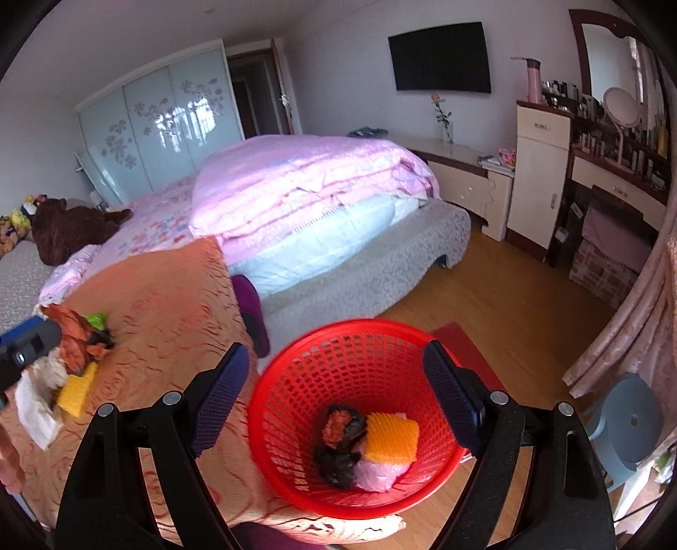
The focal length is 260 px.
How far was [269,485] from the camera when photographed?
0.15 meters

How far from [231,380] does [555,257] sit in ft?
4.85

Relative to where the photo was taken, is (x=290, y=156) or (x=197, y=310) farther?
(x=290, y=156)

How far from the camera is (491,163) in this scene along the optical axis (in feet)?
3.58

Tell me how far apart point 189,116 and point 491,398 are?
12.829 ft

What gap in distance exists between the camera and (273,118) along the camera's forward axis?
11.081 feet

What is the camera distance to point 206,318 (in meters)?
0.26

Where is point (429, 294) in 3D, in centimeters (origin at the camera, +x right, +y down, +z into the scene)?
(39.2, 6.4, 104.3)

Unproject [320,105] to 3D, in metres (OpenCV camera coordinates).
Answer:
(-0.208, -2.326, 2.943)

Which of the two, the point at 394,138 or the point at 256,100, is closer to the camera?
the point at 394,138

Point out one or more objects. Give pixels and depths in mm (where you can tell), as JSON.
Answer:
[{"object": "pink bag", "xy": [379, 474], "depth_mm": 235}, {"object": "yellow sponge", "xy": [392, 438], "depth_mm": 254}, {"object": "pink quilt", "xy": [305, 182], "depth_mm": 745}, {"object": "wall television", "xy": [440, 57]}, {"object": "orange wrapper", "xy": [74, 334]}, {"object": "black wrapper", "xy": [339, 463], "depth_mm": 256}]

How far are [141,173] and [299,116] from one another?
255.5 centimetres

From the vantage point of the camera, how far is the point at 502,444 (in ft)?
0.16

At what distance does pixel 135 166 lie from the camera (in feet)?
8.22

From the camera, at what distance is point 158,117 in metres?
2.36

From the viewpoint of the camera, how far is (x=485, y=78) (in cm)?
105.3

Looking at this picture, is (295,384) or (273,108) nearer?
(295,384)

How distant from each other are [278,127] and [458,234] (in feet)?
11.68
